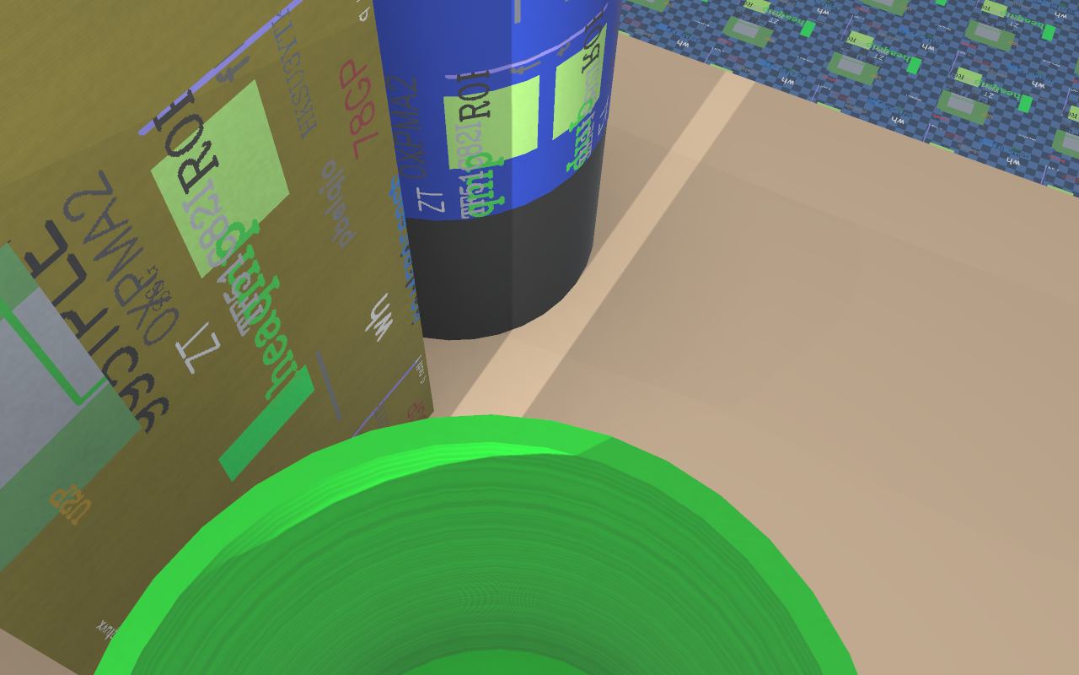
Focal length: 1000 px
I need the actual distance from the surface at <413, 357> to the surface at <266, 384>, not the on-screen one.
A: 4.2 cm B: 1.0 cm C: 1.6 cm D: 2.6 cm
A

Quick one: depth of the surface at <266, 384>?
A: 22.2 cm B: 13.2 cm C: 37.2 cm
B

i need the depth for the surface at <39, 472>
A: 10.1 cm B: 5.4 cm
A

